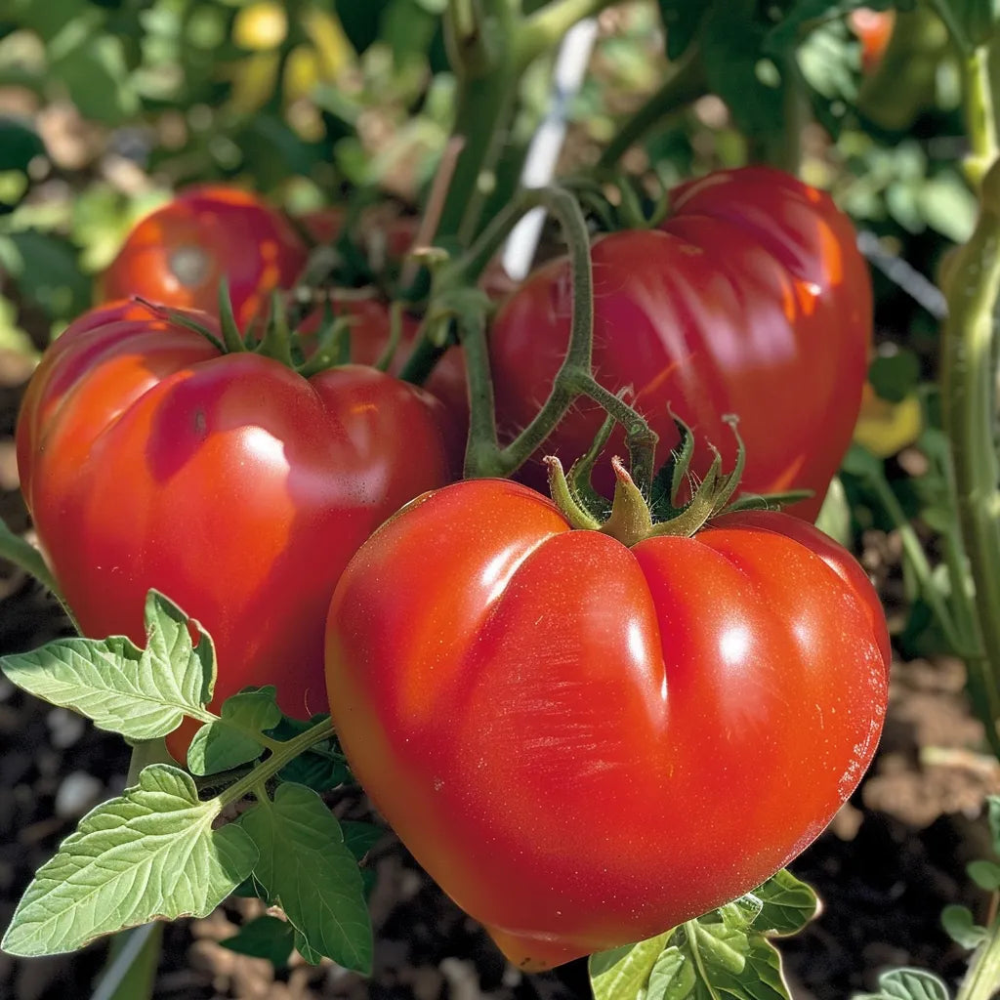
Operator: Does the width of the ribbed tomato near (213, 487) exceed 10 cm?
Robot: Nope
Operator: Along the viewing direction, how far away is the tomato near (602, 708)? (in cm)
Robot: 28.4
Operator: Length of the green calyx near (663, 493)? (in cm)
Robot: 4.7
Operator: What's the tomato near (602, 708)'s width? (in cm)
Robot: 9.5
